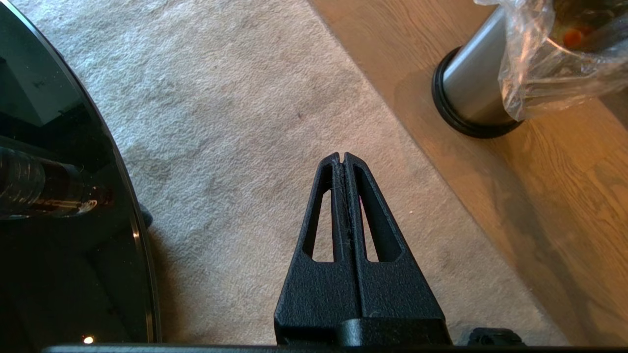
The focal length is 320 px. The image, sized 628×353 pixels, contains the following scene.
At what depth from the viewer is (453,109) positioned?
2.380 feet

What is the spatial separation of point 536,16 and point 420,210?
15.88 inches

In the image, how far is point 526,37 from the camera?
1.376 ft

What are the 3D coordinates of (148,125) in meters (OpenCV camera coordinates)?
(-0.379, -0.134, 0.734)

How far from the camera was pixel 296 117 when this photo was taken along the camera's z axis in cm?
73.9

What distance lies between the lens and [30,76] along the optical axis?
271 millimetres

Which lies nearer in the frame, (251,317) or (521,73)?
(521,73)

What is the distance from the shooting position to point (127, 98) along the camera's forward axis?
746 mm

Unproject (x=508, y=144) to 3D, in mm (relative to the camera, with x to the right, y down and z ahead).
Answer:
(448, -91, 733)

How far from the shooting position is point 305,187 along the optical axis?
0.71 metres

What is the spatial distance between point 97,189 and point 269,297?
0.48 m

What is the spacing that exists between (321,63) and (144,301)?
664 millimetres

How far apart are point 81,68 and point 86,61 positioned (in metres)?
0.02

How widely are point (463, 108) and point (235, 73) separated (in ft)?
1.73

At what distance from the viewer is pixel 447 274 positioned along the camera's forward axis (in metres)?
0.68

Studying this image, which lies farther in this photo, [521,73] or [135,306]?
[521,73]

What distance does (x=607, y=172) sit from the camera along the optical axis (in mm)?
722

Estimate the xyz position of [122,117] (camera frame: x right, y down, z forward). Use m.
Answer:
(-0.442, -0.155, 0.738)

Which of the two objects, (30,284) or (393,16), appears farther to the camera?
(393,16)

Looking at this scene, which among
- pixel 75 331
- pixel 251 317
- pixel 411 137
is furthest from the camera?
pixel 411 137

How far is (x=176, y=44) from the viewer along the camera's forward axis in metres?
0.77

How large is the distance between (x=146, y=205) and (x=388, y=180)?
0.53m

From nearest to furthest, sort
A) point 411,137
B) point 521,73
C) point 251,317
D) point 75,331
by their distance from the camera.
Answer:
point 75,331 → point 521,73 → point 251,317 → point 411,137
